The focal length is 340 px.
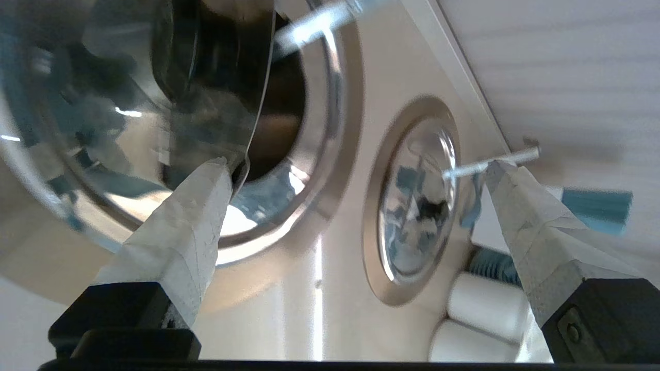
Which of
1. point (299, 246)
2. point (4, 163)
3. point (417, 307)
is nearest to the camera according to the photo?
point (4, 163)

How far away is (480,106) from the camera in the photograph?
1.946 feet

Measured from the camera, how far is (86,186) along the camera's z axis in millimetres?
174

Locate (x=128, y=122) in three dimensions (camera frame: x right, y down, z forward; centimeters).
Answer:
(-11.1, -3.7, 18.3)

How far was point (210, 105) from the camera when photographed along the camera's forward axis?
21.1cm

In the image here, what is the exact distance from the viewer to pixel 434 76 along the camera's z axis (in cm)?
46.1

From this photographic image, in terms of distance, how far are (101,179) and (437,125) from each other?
1.431 feet

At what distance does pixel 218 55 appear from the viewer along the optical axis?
21.4cm

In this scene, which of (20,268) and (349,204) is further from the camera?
(349,204)

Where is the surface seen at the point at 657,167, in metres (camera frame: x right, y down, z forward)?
(0.626, -0.043, 0.632)

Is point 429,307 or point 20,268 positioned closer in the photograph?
point 20,268

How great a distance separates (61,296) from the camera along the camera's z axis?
173 mm

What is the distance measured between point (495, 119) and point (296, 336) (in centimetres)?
57.0

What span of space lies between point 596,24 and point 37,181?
51.2cm

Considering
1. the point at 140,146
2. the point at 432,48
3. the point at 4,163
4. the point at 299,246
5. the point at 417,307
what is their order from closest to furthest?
the point at 4,163, the point at 140,146, the point at 299,246, the point at 432,48, the point at 417,307

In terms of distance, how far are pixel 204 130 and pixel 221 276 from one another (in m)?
0.11

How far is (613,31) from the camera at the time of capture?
367 mm

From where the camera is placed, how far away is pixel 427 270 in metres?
0.56

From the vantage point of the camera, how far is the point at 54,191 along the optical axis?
0.16m

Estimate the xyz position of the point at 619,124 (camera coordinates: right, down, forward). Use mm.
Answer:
(475, -107, 542)

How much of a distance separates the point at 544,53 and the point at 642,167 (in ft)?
1.39

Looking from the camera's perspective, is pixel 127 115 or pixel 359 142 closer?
pixel 127 115

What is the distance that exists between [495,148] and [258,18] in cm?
66.2
